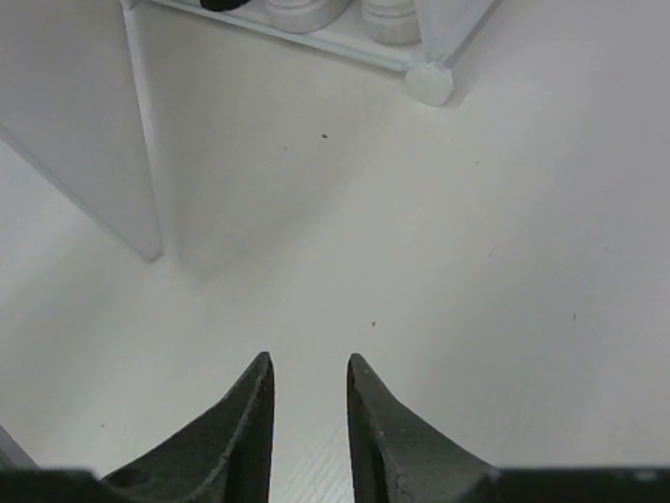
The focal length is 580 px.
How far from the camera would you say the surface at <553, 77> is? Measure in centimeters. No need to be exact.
about 43 centimeters

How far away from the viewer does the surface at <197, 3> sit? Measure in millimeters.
about 594 millimeters

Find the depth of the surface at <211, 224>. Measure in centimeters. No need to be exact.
about 45 centimeters

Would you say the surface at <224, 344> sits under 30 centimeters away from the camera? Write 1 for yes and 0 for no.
0

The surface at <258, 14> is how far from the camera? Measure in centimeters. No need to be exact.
about 55 centimeters

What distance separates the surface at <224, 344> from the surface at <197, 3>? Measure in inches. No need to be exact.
about 15 inches

